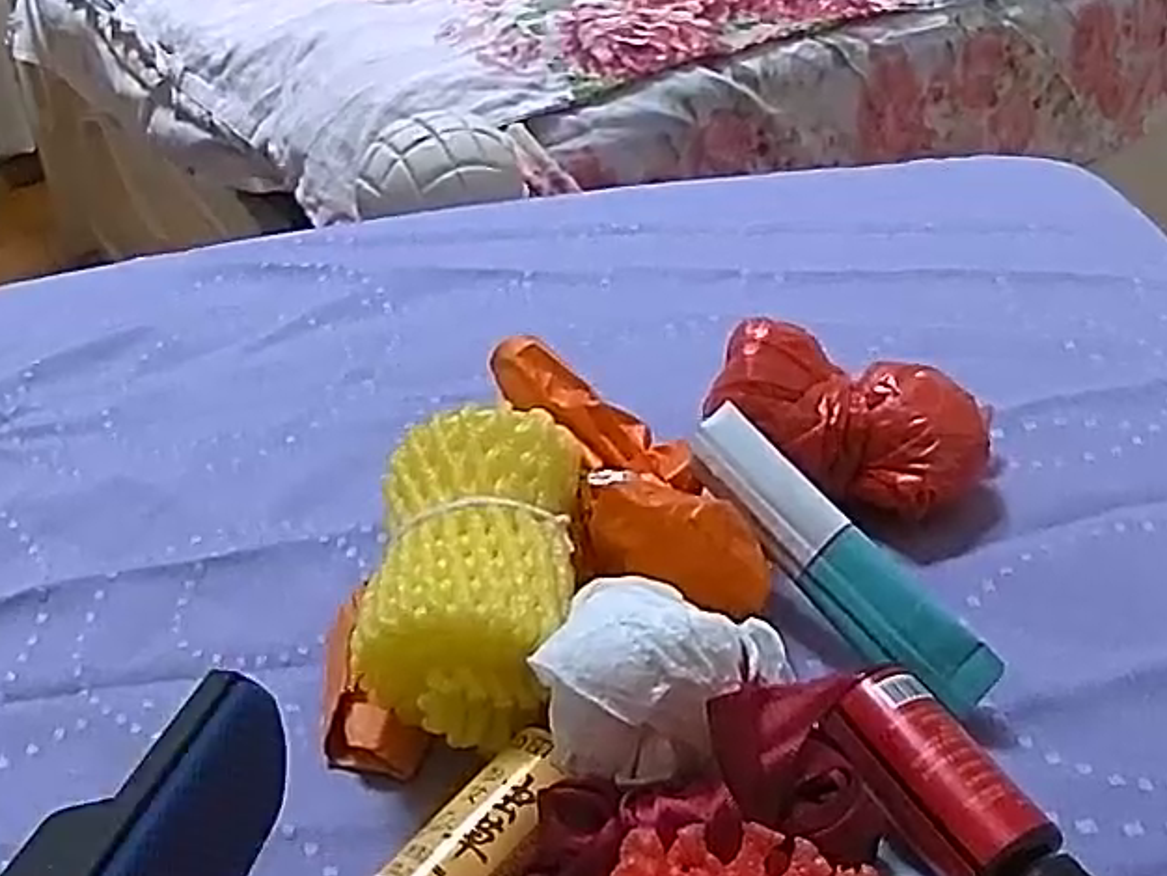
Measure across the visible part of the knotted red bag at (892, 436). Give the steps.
Physical size: about 7.7 cm
Opposite edges: (715, 377), (991, 469)
Size in the image = sqrt((991 - 715)^2 + (469 - 377)^2) = 291 px
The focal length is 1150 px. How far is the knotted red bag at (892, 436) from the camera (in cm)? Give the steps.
Depth = focal length * physical size / size in the image = 1150 * 7.7 / 291 = 30.4 cm
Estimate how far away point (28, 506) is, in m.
0.33
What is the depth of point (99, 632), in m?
0.28
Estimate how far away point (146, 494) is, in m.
0.33
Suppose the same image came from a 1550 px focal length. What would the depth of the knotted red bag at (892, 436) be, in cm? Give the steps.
Depth = focal length * physical size / size in the image = 1550 * 7.7 / 291 = 41.0 cm
